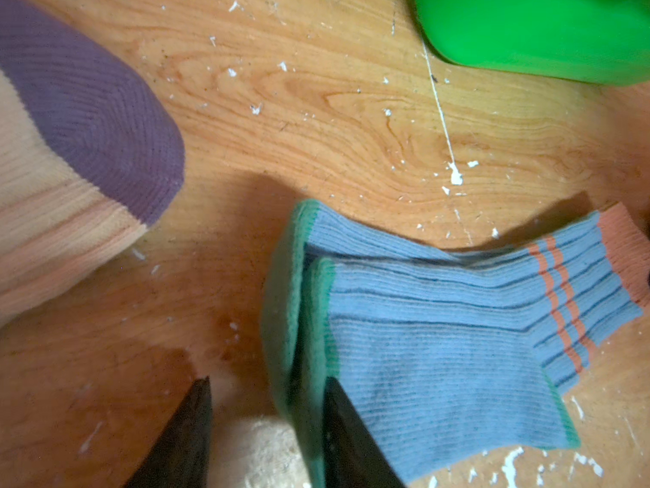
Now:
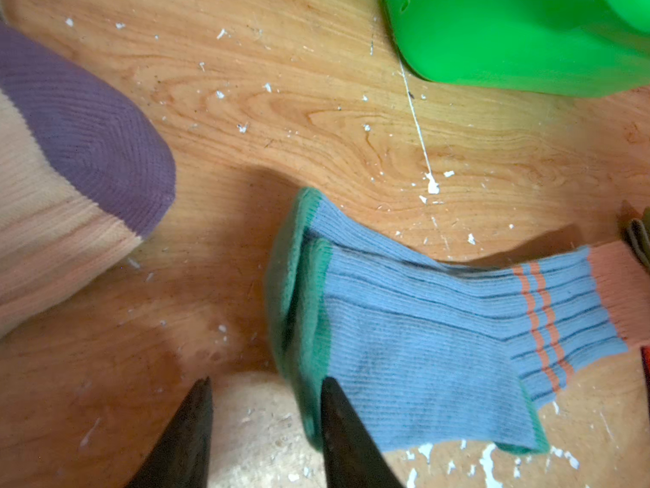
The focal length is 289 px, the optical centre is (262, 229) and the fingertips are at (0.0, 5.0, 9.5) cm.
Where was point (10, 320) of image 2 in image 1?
[1, 315]
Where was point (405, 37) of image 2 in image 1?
[430, 15]
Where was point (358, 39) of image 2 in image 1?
[379, 17]
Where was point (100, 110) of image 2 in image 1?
[101, 81]
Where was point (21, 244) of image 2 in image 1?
[14, 231]
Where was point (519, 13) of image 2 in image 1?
out of view
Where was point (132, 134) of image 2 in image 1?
[136, 109]
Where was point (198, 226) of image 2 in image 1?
[207, 215]
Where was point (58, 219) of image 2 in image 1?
[55, 204]
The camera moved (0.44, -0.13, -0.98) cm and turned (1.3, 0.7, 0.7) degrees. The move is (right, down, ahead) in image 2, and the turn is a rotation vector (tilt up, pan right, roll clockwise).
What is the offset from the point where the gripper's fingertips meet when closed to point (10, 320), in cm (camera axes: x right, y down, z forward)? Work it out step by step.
Same point in image 1: (1, 315)
Lens distortion: small
Without the rotation = (1, 315) rotated by (-1.3, -0.7, -0.7) degrees = (-6, 326)
Parallax in x = -6 - 10 = -16 px
Pixels from centre = -6 - 262 = -268 px
Depth = (focal length * move right - pixels from centre * move ahead) / parallax = (289 * 0.44 - (-268) * (-0.98)) / (-16) = (127.16 - 262.64) / (-16) = -135.48 / (-16) = 8.5 cm
Right of the camera ~ -7.4 cm
Down from the camera ~ 2.5 cm
From the fingertips = (right, down, depth) - fingertips = (-7.4, 2.5, 8.5) - (0.0, 5.0, 9.5) = (-7.4, -2.5, -1.0) cm
If I closed now, would that point be between the fingertips? no
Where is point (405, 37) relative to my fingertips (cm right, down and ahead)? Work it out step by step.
Same point in image 1: (430, 15)
Lens distortion: small
Without the rotation = (430, 15) rotated by (-1.3, -0.7, -0.7) degrees = (420, 24)
Parallax in x = 420 - 405 = 15 px
Pixels from centre = 420 - 262 = 158 px
Depth = (focal length * move right - pixels from centre * move ahead) / parallax = (289 * 0.44 - 158 * (-0.98)) / 15 = (127.16 - (-154.84)) / 15 = 282 / 15 = 18.8 cm
Right of the camera ~ 9.3 cm
Down from the camera ~ -11.7 cm
From the fingertips = (right, down, depth) - fingertips = (9.3, -11.7, 18.8) - (0.0, 5.0, 9.5) = (9.3, -16.7, 9.3) cm
If I closed now, would that point be between the fingertips? no
